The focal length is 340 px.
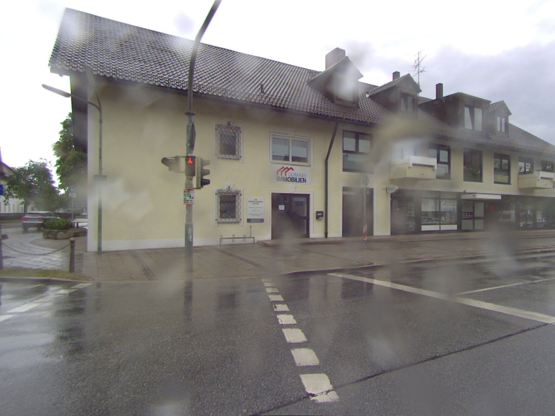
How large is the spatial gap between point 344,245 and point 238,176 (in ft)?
18.2

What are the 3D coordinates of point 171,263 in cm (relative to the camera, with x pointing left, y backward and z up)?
(431, -1399, -218)

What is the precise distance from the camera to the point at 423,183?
21059 mm

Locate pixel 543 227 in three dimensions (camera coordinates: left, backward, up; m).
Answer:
(-20.52, -25.81, -1.44)

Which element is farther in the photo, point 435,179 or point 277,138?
point 435,179

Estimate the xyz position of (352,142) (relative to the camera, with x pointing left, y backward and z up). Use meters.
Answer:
(-4.15, -18.69, 3.47)

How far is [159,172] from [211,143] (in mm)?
2521

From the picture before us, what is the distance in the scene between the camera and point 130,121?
43.8ft

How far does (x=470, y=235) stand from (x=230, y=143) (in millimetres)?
15611

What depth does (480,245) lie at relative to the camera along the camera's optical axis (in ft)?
52.0

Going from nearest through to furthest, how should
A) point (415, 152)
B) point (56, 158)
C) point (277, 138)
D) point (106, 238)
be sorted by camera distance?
point (106, 238), point (277, 138), point (415, 152), point (56, 158)

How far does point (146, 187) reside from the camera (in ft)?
44.6

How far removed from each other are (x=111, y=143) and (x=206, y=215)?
4.46 meters

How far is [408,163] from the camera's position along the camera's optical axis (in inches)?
726

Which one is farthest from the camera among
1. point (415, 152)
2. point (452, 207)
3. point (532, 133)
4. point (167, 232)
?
point (532, 133)

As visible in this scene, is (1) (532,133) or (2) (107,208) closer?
(2) (107,208)

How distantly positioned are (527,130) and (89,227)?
37.3 meters

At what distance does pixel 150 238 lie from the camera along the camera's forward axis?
1360 cm

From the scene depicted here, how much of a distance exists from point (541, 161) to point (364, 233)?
23575mm

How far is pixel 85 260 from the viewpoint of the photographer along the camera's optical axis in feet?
34.1

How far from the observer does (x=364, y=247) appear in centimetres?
1414

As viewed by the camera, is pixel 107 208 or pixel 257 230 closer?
pixel 107 208

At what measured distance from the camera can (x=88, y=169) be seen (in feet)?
41.6
